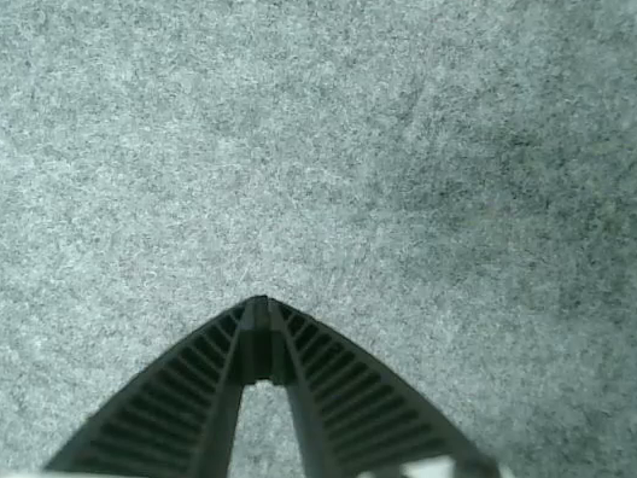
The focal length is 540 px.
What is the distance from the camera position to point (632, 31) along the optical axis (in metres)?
0.20

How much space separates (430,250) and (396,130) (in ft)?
0.16

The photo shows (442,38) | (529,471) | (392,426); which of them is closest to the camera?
(392,426)

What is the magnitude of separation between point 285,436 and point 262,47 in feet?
0.51

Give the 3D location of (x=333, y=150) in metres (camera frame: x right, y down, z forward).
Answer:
(0.006, -0.034, 0.209)

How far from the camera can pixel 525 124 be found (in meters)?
0.20

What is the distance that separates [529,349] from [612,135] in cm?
8.6

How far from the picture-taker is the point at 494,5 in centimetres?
19.9

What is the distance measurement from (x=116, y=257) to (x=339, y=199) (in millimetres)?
94

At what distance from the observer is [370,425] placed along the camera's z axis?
8.9cm

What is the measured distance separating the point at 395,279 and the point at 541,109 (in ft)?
0.27

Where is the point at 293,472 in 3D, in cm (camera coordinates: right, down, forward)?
(-1.0, 9.5, 22.7)

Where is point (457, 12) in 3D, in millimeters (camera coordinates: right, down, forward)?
(51, -83, 200)

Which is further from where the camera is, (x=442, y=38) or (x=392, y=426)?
(x=442, y=38)

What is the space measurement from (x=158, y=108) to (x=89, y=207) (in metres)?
0.05

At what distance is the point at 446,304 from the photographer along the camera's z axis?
0.21m

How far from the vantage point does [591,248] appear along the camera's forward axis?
0.21 meters

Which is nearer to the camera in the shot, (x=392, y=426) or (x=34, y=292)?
(x=392, y=426)

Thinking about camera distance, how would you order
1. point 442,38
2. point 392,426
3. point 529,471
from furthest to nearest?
point 529,471, point 442,38, point 392,426

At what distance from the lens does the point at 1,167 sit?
0.22 m

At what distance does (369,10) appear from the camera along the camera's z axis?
0.20 metres

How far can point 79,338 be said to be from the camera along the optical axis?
0.742 ft

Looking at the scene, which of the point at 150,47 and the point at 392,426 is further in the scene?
the point at 150,47
